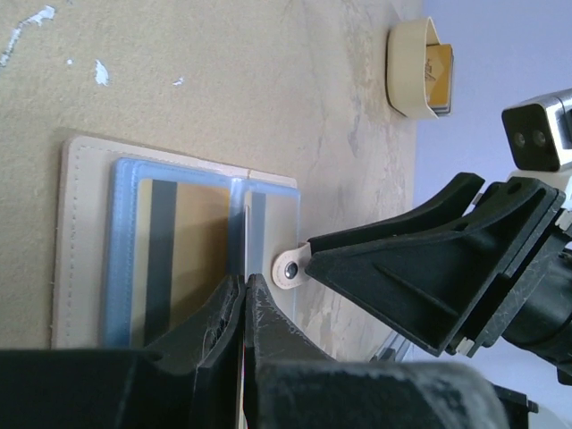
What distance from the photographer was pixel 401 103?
18.38 inches

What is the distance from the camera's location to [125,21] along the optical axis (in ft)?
0.419

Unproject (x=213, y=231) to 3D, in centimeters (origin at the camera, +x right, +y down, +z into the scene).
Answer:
(-3.2, 0.8, 16.4)

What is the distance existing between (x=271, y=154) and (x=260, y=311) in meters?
0.136

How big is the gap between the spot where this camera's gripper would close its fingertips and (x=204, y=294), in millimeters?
25

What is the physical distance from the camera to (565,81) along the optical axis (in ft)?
1.975

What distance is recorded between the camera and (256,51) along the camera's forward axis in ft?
0.663

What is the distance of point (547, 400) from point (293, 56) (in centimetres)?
68.7

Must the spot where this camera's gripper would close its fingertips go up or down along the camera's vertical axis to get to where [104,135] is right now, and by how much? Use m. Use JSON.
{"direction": "up", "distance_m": 0.052}

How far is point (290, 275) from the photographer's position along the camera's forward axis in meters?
0.221

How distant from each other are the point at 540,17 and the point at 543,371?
1.827 ft

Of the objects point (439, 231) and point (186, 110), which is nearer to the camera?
point (186, 110)

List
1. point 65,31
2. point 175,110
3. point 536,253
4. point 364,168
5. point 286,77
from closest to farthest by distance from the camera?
1. point 65,31
2. point 175,110
3. point 536,253
4. point 286,77
5. point 364,168

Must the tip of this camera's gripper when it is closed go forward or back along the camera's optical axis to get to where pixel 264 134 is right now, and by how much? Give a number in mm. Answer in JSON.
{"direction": "forward", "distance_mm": 68}

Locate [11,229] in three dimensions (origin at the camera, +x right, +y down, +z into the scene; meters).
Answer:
(-0.074, 0.004, 0.098)

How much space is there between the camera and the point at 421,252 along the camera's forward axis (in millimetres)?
203

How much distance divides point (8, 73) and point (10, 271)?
0.171 ft

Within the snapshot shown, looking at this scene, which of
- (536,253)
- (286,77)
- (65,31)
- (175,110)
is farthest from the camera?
(286,77)

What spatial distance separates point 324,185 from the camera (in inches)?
11.85

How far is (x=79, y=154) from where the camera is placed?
112 mm

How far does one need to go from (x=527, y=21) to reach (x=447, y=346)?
0.638 m

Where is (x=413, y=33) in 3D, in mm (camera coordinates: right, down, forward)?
(140, -201, 433)

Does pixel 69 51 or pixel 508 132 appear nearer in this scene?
pixel 69 51

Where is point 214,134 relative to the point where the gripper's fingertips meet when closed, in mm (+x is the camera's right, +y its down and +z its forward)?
(-17, -63, 27)

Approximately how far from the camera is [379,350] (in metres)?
0.503

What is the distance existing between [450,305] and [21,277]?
0.618ft

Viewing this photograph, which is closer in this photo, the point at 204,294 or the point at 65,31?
the point at 65,31
